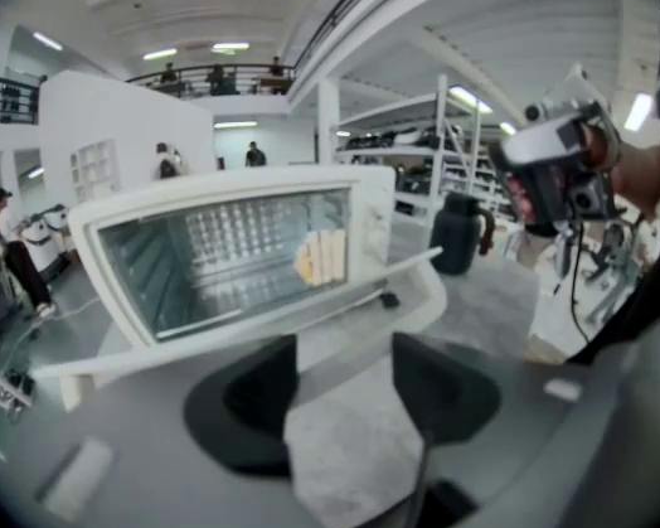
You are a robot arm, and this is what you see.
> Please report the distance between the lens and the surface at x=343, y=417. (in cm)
21.3 cm.
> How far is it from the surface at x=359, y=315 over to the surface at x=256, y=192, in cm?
29.2 cm.
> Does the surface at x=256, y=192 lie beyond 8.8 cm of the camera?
Yes.
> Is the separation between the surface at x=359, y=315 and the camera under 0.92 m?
Yes.
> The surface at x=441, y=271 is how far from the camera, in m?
0.477 m.
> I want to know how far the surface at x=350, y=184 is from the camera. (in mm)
241 mm.
